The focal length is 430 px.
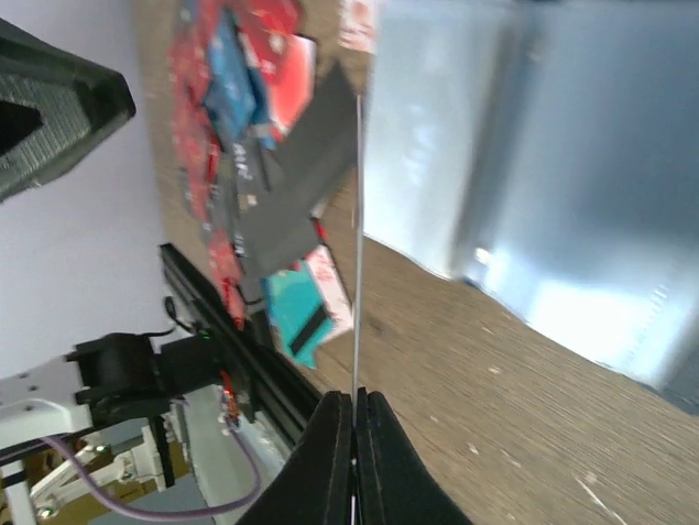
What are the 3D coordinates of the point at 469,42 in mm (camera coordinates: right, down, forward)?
(38, -70, 136)

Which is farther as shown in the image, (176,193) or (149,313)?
(149,313)

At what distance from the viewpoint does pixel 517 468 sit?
0.18m

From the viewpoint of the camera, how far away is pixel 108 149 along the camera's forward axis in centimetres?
64.2

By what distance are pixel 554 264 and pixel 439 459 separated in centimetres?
13.4

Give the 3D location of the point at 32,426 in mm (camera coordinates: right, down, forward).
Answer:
(-288, 149, 384)

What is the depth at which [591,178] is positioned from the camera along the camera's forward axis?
12.0cm

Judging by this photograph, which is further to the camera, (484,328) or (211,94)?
(211,94)

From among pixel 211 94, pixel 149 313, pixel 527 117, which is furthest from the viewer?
pixel 149 313

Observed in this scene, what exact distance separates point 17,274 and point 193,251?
315 millimetres

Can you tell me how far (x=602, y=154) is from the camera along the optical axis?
116mm

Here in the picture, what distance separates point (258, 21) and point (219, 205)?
0.566ft

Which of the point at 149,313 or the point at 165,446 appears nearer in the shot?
the point at 149,313

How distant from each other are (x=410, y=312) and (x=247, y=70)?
0.680 feet

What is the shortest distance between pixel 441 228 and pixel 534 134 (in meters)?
0.05

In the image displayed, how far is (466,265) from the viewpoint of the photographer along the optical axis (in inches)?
6.42

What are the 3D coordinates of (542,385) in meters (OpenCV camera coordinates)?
(0.072, 0.046, 0.161)

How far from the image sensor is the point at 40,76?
0.427 ft

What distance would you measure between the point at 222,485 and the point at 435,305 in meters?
0.65

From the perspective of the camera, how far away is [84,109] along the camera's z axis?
134mm

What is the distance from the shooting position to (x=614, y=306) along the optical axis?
12.2 centimetres

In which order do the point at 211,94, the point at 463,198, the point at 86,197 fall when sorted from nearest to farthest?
1. the point at 463,198
2. the point at 211,94
3. the point at 86,197

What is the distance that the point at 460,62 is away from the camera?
5.52 inches
